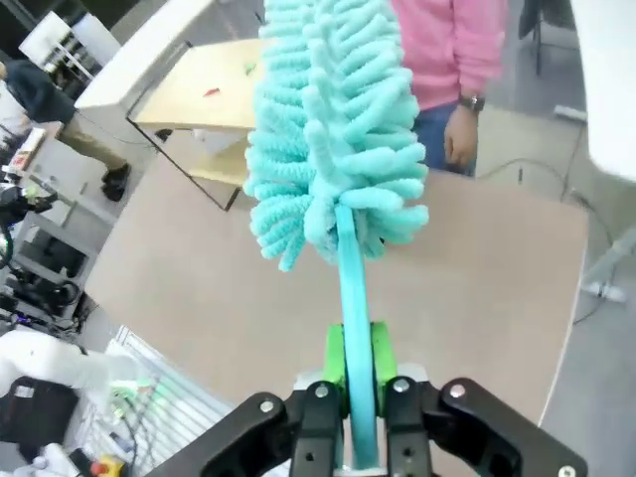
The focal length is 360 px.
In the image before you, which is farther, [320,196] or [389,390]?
[320,196]

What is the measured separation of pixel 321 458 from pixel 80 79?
5545mm

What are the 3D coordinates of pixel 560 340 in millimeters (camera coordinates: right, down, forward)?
(408, 150, 479)

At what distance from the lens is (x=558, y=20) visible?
4.254 ft

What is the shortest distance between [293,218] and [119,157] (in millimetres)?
2930

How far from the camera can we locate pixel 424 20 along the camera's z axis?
57.4cm

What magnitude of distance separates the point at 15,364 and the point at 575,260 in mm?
1136

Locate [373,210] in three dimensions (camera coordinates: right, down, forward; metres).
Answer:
(0.027, -0.016, 0.152)

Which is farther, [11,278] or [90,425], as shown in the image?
[11,278]

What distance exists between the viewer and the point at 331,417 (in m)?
0.096

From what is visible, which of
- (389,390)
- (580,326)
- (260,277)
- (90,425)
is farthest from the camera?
(580,326)

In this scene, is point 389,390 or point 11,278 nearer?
point 389,390

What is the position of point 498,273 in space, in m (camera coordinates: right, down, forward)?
(0.322, 0.044, 0.565)

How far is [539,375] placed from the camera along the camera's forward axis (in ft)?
1.556

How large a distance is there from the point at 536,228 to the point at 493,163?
113.9 cm

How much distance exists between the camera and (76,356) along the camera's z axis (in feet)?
2.364

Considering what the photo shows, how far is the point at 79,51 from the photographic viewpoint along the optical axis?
12.722 feet

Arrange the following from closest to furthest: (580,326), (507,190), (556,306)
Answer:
(556,306)
(507,190)
(580,326)

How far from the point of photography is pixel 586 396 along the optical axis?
1043 millimetres

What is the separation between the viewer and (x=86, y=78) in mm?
3946

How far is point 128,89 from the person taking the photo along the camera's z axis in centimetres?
144.8

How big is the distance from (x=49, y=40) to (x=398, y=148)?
5.781 m

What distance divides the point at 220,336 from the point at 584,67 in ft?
3.611
